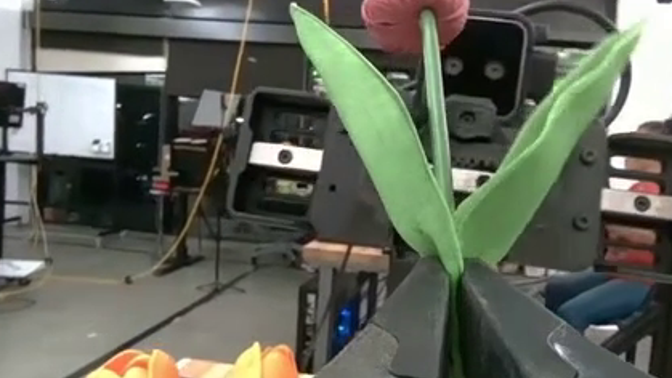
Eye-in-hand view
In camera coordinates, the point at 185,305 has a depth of 12.6 ft.
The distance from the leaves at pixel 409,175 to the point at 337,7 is 16.8 ft.
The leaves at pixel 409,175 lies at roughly 0.3 ft from the camera.
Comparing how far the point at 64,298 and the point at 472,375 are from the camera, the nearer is the point at 472,375.
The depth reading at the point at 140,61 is 17.6 ft.
